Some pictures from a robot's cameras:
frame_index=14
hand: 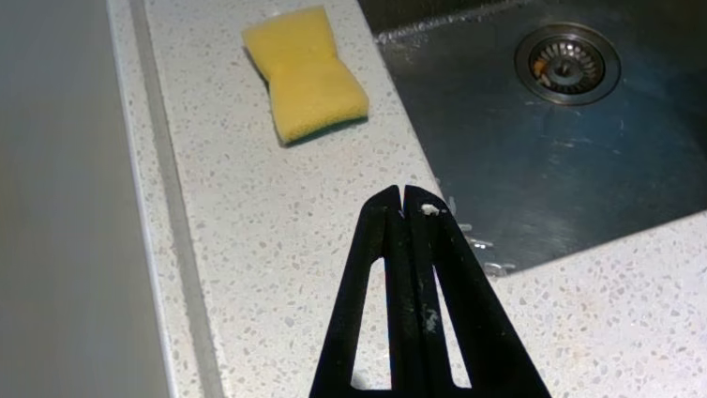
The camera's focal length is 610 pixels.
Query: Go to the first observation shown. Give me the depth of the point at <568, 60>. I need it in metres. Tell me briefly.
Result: Somewhere near 0.706 m.
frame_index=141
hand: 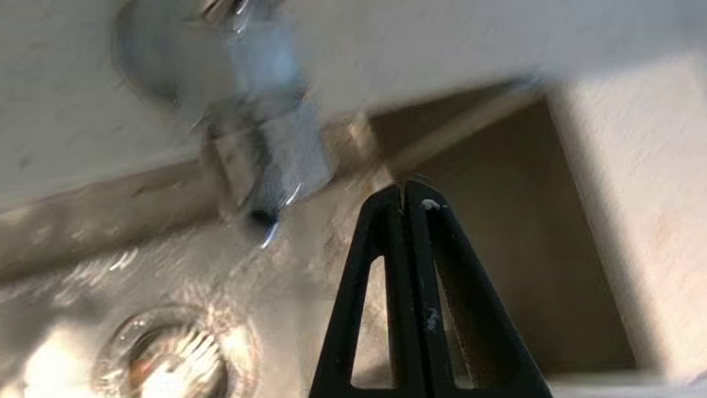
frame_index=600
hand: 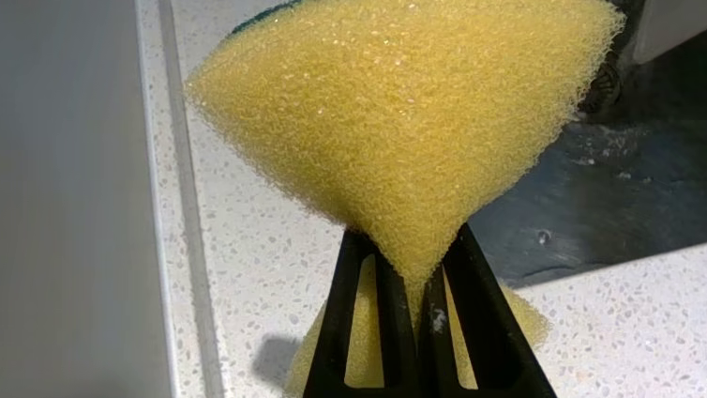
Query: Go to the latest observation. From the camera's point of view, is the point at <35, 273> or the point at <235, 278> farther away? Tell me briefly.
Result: The farther one is the point at <235, 278>.
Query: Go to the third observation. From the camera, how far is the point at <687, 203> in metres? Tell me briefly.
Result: 0.614 m or so.
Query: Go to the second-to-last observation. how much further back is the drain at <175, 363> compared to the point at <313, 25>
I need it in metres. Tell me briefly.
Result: About 0.129 m further away.
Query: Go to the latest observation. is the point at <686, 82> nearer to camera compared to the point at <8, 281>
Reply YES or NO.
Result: NO.
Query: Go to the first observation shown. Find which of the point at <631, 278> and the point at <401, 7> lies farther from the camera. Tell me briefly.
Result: The point at <401, 7> lies farther out.
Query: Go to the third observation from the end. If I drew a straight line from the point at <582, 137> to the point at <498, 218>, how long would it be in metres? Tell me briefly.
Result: My estimate is 0.137 m.
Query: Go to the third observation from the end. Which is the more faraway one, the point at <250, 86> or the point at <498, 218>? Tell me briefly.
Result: It would be the point at <498, 218>.
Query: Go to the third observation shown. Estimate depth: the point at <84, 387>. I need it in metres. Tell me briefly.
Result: Somewhere near 0.313 m.
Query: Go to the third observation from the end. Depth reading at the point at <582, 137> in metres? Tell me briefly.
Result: It's roughly 0.654 m from the lens.
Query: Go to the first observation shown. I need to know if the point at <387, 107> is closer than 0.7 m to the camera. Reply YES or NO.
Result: YES.
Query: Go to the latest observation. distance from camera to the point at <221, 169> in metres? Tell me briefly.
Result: About 0.409 m from the camera.
